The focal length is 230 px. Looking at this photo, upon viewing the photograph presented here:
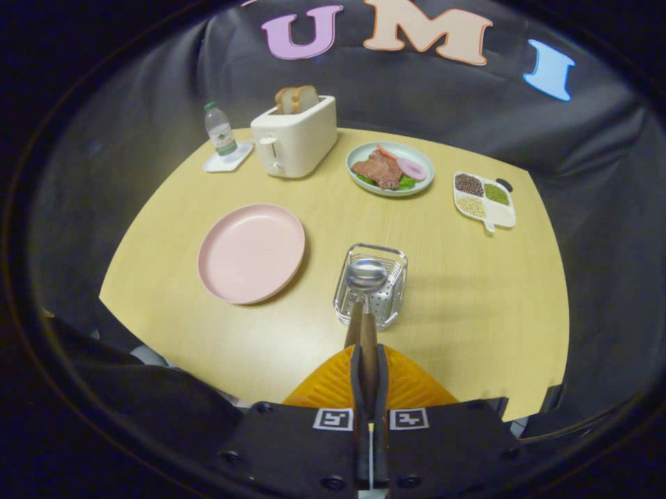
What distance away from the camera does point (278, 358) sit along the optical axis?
12.15 inches

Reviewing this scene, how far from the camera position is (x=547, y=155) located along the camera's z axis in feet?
1.402

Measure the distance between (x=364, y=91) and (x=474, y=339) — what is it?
0.809 meters

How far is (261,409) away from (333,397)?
3.3 cm

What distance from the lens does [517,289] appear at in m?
0.326

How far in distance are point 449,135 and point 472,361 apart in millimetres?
733

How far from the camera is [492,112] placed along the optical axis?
0.433 meters

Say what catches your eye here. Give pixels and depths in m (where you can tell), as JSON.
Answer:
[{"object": "wire cutlery holder", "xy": [388, 293]}, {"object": "pink plate", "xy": [251, 251], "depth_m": 0.411}]

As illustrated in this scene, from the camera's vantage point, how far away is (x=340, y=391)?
0.273ft

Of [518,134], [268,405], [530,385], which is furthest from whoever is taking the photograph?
[518,134]

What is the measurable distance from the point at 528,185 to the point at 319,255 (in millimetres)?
659

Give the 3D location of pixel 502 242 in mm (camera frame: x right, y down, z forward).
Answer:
(355, -22, 384)

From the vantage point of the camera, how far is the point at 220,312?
35.4 cm

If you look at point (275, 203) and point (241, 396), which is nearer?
point (241, 396)

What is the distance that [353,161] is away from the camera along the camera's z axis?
50.7cm

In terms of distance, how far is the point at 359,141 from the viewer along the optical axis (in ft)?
1.931

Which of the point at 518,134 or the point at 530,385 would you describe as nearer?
the point at 530,385

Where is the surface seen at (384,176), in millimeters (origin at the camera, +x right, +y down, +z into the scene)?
(100, -173, 434)
